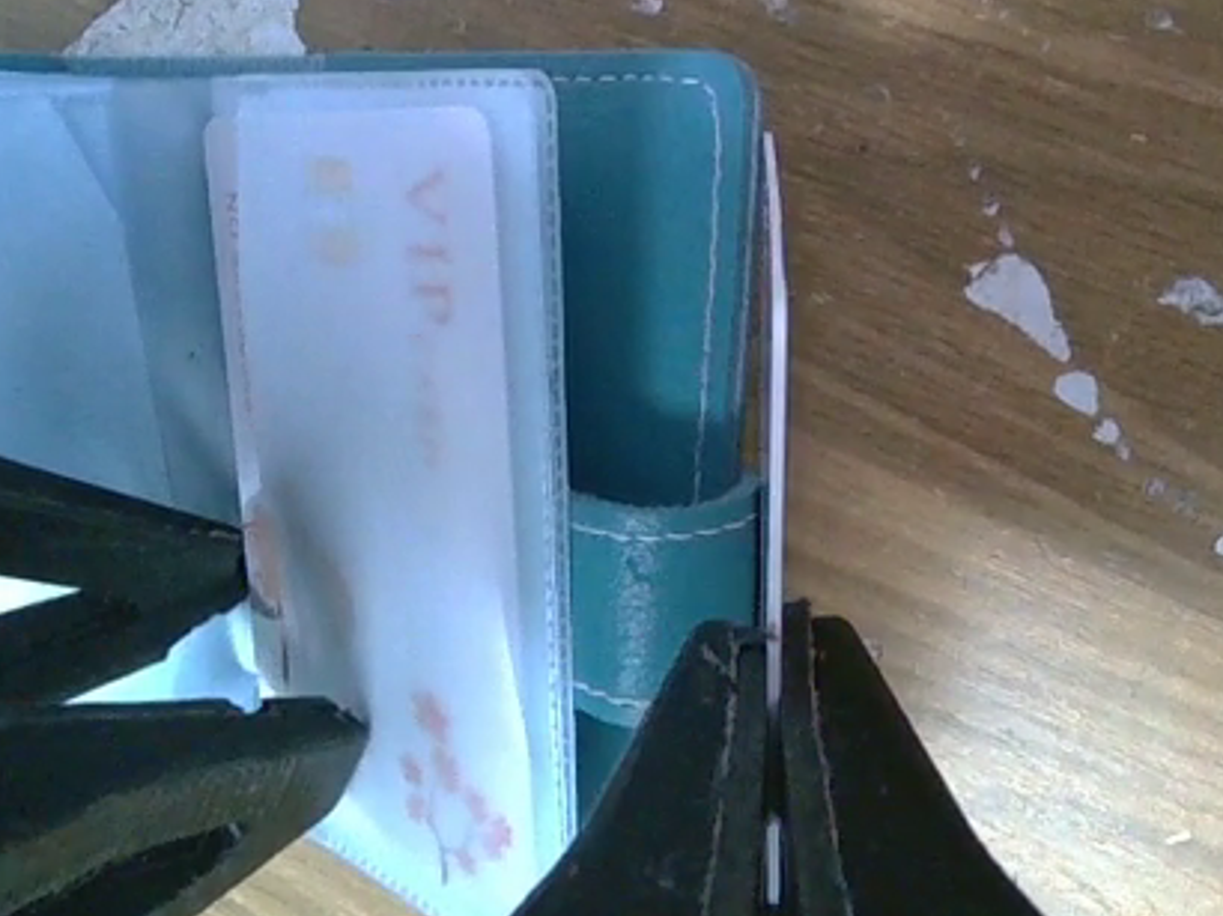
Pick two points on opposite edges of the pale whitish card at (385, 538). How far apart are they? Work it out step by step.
Physical size ≈ 9.0 cm
Endpoints: (358, 110), (408, 896)
Size in pixels = √((408 − 358)² + (896 − 110)²) = 788 px
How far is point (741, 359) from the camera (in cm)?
12.0
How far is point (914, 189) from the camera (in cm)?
13.0
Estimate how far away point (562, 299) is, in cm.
10.9
